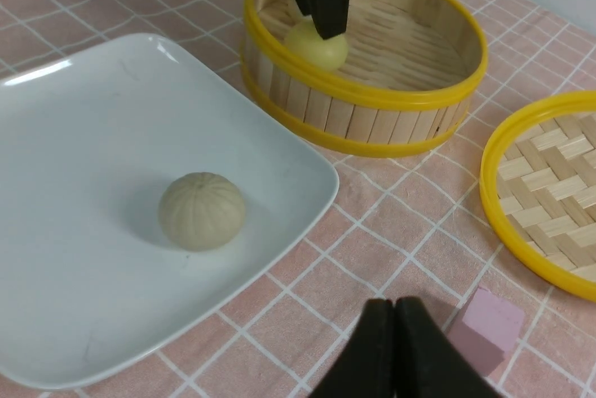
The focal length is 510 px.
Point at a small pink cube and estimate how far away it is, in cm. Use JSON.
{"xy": [484, 332], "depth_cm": 31.0}
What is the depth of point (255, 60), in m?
0.43
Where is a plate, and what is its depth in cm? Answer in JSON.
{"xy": [123, 117], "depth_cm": 39.6}
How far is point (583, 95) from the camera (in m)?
0.48
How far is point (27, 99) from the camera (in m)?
0.38
